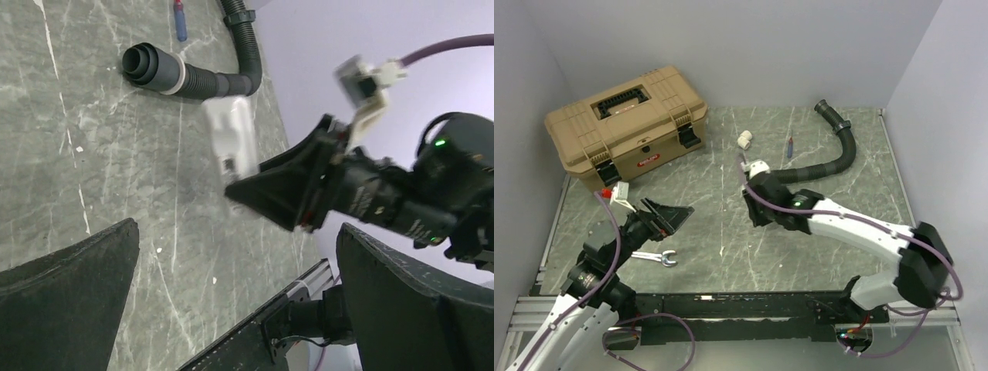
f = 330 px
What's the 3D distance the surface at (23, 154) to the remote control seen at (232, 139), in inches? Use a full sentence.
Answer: The direct distance between the surface at (23, 154) and the remote control seen at (232, 139) works out to 7.4 inches.
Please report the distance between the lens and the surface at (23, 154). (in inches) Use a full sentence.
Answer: From where the picture was taken, the surface at (23, 154) is about 11.6 inches away.
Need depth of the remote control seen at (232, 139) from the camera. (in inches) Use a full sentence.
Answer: From the lens, the remote control seen at (232, 139) is about 12.7 inches away.
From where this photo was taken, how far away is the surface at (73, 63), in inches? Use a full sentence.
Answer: The surface at (73, 63) has a depth from the camera of 14.4 inches.
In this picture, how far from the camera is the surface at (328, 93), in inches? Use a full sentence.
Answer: Measured from the camera, the surface at (328, 93) is 33.1 inches away.
